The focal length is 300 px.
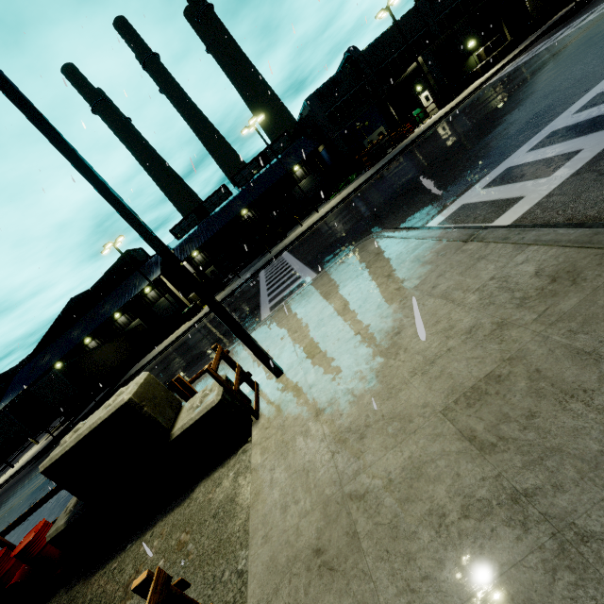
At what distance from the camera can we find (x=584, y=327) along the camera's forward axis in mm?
2721

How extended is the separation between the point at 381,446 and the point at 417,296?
2695 millimetres

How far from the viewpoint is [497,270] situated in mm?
4176

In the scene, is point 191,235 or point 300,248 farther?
point 191,235

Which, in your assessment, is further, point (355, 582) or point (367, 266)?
point (367, 266)

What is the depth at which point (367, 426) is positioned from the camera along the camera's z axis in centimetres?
351

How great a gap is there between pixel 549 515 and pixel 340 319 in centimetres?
463

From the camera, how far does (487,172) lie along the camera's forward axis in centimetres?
827

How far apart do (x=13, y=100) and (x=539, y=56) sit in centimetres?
2522

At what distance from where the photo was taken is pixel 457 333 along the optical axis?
373 cm

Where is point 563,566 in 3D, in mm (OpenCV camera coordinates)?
(1478, 1494, 1704)

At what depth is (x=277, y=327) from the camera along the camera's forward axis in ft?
29.1

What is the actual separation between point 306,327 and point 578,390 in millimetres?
5355

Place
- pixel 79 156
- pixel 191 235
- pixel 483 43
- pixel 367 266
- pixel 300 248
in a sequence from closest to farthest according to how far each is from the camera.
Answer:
pixel 79 156 < pixel 367 266 < pixel 300 248 < pixel 483 43 < pixel 191 235

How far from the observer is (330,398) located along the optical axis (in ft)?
14.4

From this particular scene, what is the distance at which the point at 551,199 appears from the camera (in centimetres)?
517

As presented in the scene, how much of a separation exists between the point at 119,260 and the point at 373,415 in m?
41.2

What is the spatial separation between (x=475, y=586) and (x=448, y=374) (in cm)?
182

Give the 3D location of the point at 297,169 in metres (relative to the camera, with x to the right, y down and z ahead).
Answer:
(-0.60, -18.73, 42.66)

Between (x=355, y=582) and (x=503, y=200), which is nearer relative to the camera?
(x=355, y=582)

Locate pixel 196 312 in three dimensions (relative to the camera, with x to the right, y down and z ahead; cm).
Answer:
(-1022, 105, 2934)

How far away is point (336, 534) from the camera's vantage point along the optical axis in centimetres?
273

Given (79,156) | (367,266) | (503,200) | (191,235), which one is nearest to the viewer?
(79,156)
